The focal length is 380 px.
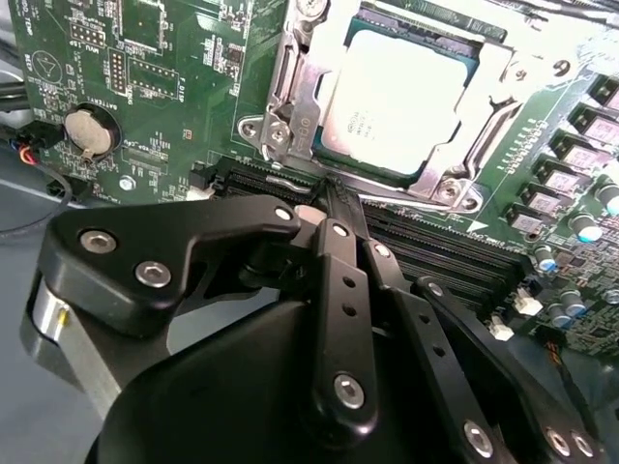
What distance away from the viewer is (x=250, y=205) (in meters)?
0.107

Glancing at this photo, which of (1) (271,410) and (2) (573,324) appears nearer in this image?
(1) (271,410)

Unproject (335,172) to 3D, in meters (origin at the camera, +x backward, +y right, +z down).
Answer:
(-0.154, 0.011, -0.023)

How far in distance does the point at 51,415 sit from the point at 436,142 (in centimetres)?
15.7

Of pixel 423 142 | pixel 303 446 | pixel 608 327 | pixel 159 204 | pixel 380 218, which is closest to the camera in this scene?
pixel 303 446

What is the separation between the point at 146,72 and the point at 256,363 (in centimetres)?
12.7

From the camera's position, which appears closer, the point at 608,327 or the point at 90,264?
the point at 90,264

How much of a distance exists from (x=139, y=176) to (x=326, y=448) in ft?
0.508

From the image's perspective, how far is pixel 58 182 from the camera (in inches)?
7.01

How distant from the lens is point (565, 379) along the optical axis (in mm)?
176

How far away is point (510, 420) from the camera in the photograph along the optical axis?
0.084 metres

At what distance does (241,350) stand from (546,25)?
127mm

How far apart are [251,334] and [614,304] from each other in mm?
186

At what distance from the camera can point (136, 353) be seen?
0.067m

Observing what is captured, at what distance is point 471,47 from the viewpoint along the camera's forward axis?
0.119m

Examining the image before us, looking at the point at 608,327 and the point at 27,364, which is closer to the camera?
the point at 27,364

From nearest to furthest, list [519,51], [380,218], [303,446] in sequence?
1. [303,446]
2. [519,51]
3. [380,218]

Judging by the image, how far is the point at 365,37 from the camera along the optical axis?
12.0 centimetres

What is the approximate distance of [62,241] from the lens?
67mm

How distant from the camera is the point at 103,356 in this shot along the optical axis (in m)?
0.063

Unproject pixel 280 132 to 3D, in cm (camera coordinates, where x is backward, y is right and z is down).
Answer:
(-14.7, -1.1, -3.7)

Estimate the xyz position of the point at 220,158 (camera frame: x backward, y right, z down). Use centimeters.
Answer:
(-16.5, -3.8, -3.0)

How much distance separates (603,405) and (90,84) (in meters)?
0.261
